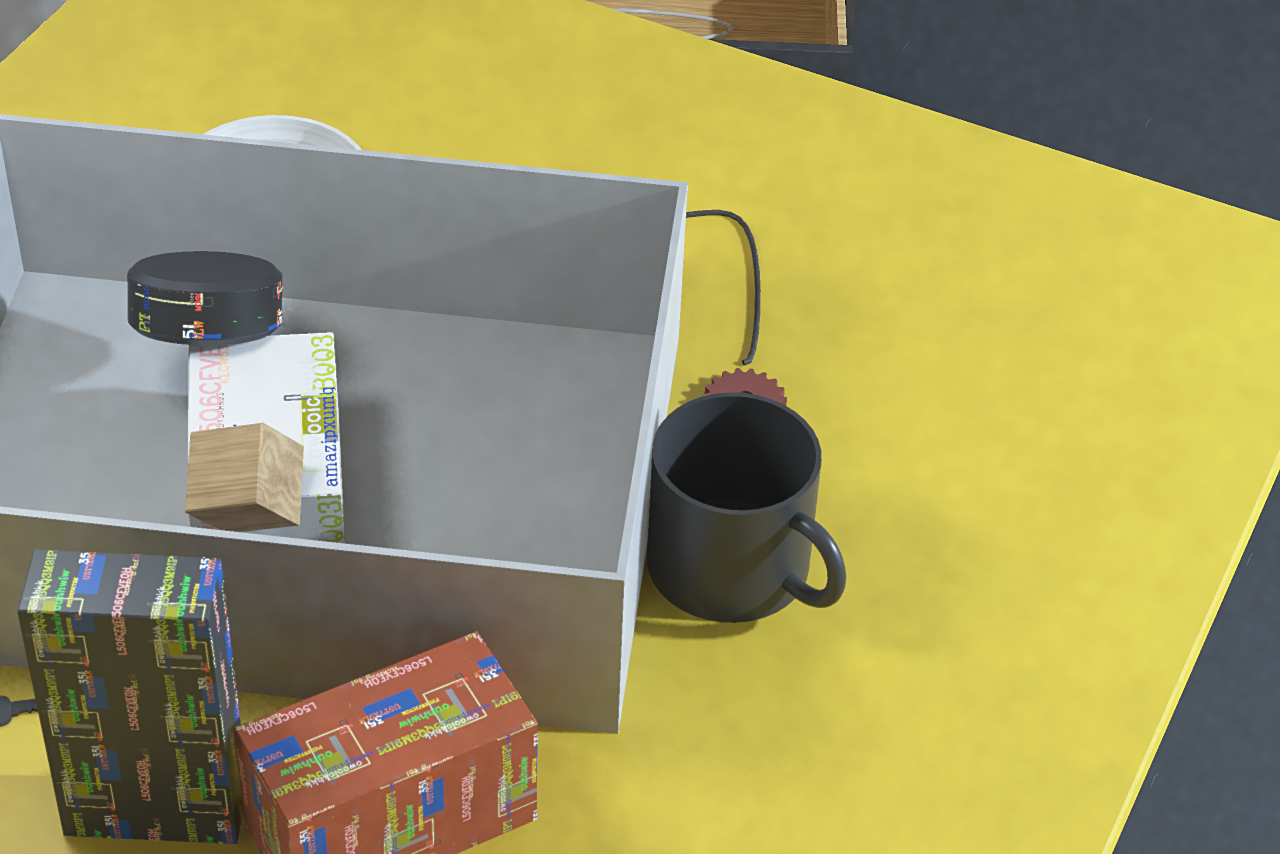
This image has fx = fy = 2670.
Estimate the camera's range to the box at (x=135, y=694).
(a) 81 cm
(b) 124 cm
b
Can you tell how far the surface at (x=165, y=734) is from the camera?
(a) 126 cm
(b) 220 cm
a
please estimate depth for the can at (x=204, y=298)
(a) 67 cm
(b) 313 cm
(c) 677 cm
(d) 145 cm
d
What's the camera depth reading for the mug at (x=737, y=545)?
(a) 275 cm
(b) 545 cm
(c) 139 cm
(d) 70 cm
c
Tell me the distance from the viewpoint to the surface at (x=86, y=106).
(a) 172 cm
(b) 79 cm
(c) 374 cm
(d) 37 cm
a
